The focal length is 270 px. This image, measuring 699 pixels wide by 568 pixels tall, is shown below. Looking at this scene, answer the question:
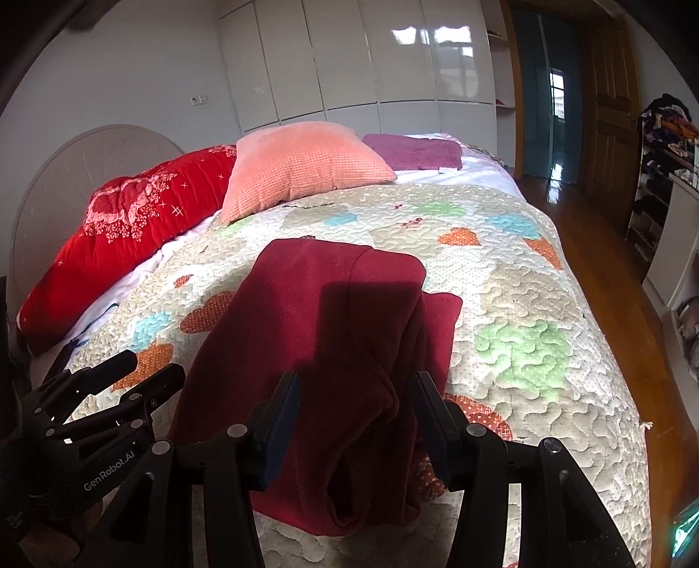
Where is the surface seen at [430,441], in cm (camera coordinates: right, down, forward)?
(2.7, 4.5, 8.1)

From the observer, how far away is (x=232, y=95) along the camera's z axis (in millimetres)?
1667

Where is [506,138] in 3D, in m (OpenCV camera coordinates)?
(1.417, -1.574, 1.793)

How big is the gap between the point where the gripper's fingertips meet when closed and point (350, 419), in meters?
0.02

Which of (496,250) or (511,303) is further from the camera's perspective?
(496,250)

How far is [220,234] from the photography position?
0.54 m

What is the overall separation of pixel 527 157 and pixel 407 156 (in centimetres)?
246.8

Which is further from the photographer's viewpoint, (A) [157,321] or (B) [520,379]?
(A) [157,321]

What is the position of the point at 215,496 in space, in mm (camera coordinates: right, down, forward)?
(-32, 44, 47)

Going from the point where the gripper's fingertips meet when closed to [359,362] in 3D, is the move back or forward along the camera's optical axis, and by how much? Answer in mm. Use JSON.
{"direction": "forward", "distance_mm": 38}

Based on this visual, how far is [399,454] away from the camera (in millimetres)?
137

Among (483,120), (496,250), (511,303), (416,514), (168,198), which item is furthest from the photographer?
(483,120)

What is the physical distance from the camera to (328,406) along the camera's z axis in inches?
5.78

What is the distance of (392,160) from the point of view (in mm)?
701

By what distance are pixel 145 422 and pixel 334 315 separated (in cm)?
14.6

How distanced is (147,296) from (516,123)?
2866 mm

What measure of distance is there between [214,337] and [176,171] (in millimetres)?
693

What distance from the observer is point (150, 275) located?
459 mm

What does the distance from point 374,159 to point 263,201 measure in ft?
0.89

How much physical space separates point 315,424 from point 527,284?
27.2 centimetres

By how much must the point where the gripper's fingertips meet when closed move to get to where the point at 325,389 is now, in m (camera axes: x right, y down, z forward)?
(-0.017, 0.011, 0.028)

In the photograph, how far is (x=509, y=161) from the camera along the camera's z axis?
195.7cm

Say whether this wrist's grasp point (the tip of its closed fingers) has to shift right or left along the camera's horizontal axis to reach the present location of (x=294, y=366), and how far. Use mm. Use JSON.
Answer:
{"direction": "left", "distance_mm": 40}

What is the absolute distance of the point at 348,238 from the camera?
408 millimetres

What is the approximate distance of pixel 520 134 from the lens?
69.43 inches

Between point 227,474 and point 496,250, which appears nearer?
point 227,474

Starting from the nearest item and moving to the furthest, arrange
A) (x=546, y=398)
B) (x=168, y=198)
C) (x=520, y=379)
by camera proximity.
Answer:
(x=546, y=398), (x=520, y=379), (x=168, y=198)
